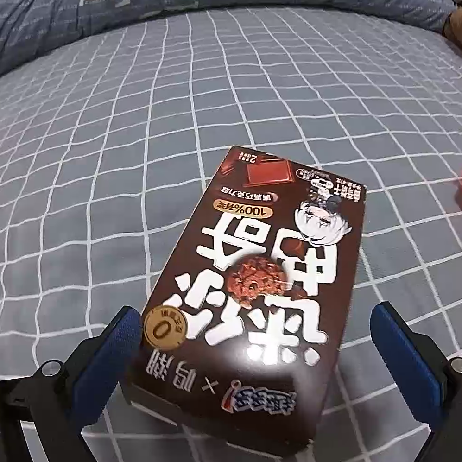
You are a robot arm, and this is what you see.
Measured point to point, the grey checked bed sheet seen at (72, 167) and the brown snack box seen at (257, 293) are 24cm apart.
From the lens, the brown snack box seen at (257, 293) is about 13cm away.
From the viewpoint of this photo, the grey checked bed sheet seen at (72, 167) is 24cm away.
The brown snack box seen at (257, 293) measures 9cm across.
